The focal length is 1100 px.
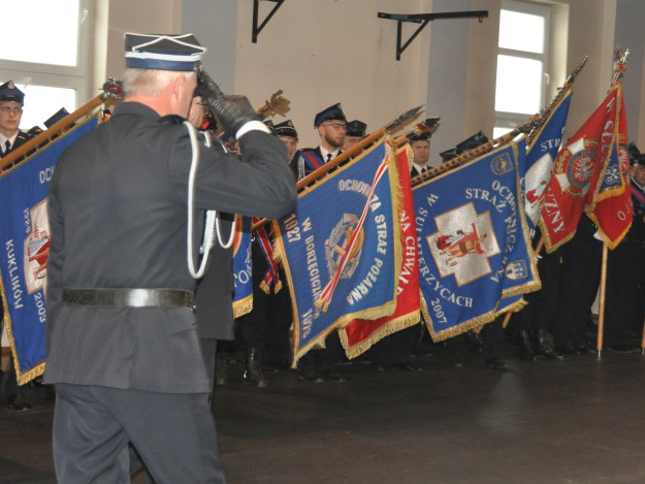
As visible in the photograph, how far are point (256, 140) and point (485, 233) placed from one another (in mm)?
4479

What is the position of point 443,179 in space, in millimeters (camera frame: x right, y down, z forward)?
(741, -387, 6741)

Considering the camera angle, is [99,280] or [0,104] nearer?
[99,280]

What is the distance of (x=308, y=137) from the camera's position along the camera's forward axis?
8.49m

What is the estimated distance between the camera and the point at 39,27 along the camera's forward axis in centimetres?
746

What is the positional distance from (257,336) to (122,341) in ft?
13.4

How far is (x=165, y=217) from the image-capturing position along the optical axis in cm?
242

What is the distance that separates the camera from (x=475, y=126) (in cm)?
967

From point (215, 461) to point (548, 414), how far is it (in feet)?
11.9

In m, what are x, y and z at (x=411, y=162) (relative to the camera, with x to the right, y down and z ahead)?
(0.53, -0.47, 6.54)

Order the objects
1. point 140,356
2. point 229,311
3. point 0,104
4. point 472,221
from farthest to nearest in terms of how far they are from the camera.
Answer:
point 472,221 → point 0,104 → point 229,311 → point 140,356

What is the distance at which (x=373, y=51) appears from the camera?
354 inches

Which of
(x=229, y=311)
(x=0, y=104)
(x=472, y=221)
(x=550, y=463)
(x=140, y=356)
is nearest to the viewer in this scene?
(x=140, y=356)

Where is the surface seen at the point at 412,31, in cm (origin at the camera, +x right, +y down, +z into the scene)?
(75, -177, 919)

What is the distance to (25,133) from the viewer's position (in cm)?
576

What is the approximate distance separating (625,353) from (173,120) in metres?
6.48

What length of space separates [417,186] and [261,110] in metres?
2.52

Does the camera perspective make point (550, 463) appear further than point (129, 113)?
Yes

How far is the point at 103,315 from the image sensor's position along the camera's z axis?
8.06 feet

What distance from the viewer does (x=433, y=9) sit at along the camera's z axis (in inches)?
364

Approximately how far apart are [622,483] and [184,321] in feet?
8.52

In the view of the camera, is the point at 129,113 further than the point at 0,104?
No

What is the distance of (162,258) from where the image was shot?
8.04 feet
